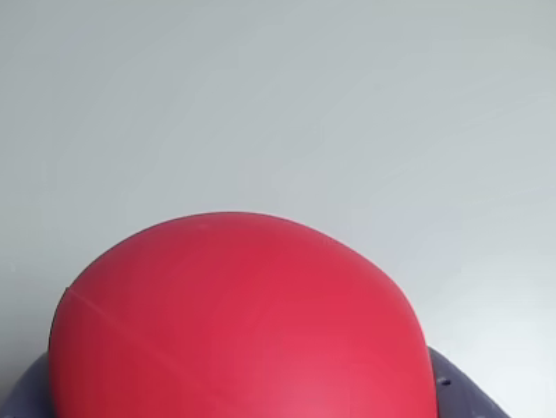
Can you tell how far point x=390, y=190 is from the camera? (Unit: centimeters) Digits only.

28

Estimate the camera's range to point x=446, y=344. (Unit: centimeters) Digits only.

26

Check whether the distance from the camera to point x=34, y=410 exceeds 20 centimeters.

No

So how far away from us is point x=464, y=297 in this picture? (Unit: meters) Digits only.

0.27

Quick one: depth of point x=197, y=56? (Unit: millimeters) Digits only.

313

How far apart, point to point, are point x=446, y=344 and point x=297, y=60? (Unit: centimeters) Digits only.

13

